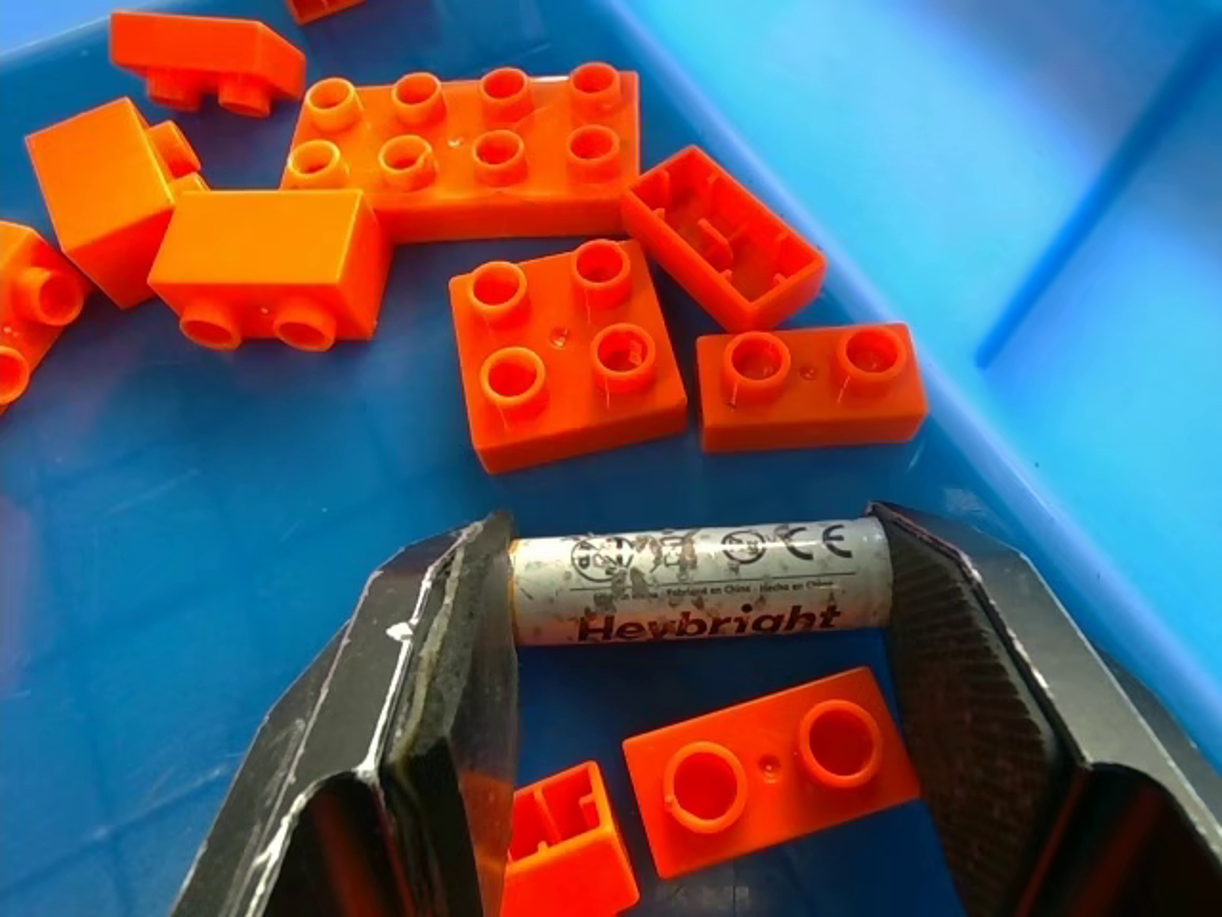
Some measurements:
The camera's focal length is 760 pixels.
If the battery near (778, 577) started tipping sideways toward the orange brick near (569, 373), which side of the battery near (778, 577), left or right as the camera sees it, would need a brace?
left

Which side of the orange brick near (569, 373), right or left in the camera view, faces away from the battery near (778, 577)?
left

